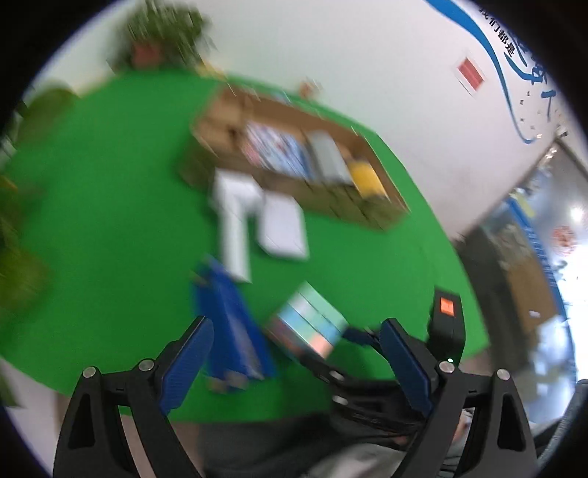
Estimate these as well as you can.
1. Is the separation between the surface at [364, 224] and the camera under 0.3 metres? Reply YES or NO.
NO
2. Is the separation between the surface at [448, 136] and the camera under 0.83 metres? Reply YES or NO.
NO
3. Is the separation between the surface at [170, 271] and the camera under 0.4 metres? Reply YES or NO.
YES
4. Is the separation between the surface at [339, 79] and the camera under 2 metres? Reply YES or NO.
YES
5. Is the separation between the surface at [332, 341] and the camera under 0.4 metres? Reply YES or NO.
YES
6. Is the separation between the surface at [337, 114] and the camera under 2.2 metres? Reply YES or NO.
YES
